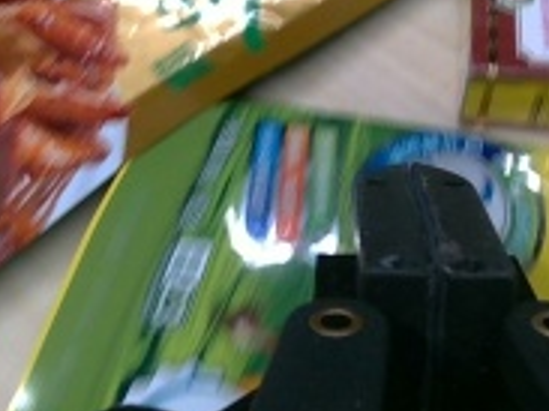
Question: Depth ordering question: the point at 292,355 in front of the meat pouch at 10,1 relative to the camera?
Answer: yes

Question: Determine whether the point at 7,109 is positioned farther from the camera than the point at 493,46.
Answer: yes

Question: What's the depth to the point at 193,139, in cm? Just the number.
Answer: 17.4

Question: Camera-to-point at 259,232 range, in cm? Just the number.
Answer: 16.2

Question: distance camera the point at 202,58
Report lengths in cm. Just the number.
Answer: 18.4

